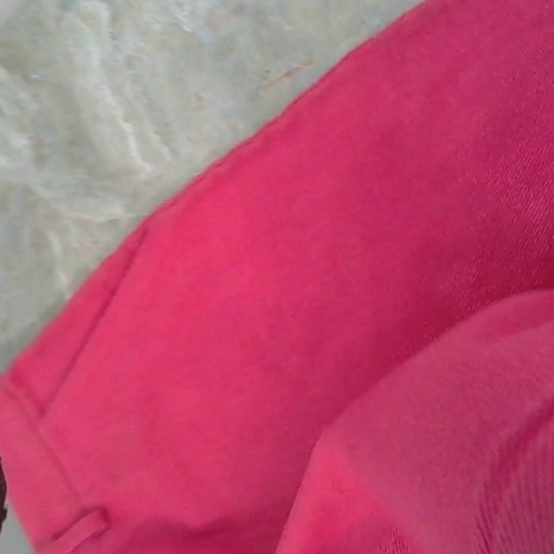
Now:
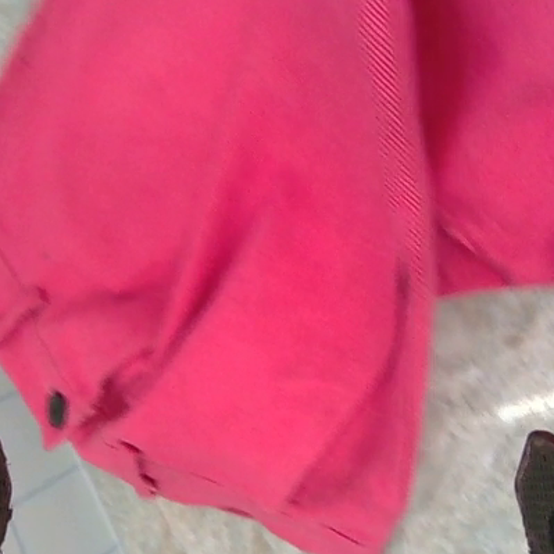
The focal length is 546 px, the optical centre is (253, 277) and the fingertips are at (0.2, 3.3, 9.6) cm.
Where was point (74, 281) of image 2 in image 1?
[143, 507]
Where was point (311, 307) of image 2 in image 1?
out of view
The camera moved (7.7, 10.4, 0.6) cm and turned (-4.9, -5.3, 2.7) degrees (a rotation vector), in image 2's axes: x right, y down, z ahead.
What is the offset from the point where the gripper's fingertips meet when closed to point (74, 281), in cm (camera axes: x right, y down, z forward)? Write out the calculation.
Same point in image 1: (143, 507)
Lens distortion: small
Without the rotation = (143, 507) rotated by (4.9, 5.3, -2.7) degrees = (207, 455)
Parallax in y = 455 − 281 = 174 px
Pixels from centre = 455 − 277 = 178 px
Depth = (focal length × move down − pixels from centre × move ahead) / parallax = (546 × 10.4 − 178 × 0.6) / 174 = (5678.4 − 106.8) / 174 = 5571.6 / 174 = 32.0 cm
Right of the camera = (x − centre x) × depth / focal length = (74 − 253) × 32.0 / 546 = -10.5 cm
Down from the camera = (y − centre y) × depth / focal length = (281 − 277) × 32.0 / 546 = 0.2 cm
From the fingertips = (right, down, depth) − fingertips = (-10.5, 0.2, 32.0) − (0.2, 3.3, 9.6) = (-10.7, -3.1, 22.4) cm
Between the fingers? no
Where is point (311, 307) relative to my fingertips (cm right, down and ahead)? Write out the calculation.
Same point in image 1: out of view, so can't triangulate
Depth ≈ 21.6 cm
Right of the camera = (x − centre x) × depth / focal length = (311 − 253) × 21.6 / 546 = 2.3 cm
Down from the camera = (y − centre y) × depth / focal length = (307 − 277) × 21.6 / 546 = 1.2 cm
From the fingertips = (right, down, depth) − fingertips = (2.3, 1.2, 21.6) − (0.2, 3.3, 9.6) = (2.1, -2.1, 12.0) cm
Between the fingers? no
